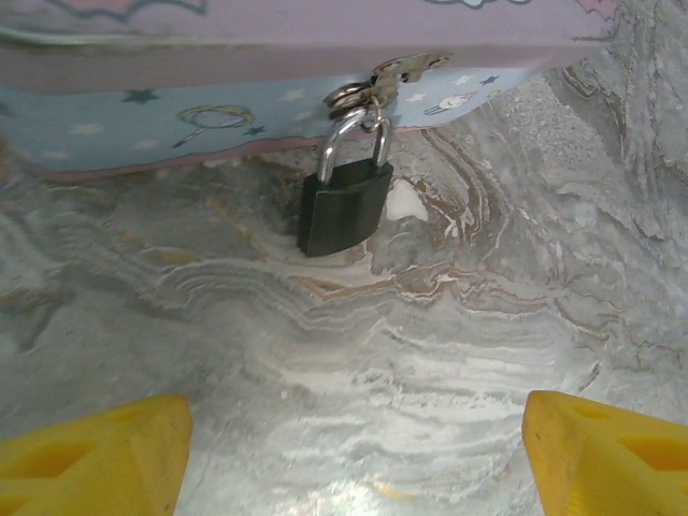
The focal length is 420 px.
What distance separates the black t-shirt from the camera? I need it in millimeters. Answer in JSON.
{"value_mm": null}

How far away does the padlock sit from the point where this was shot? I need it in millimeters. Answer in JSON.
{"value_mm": 133}

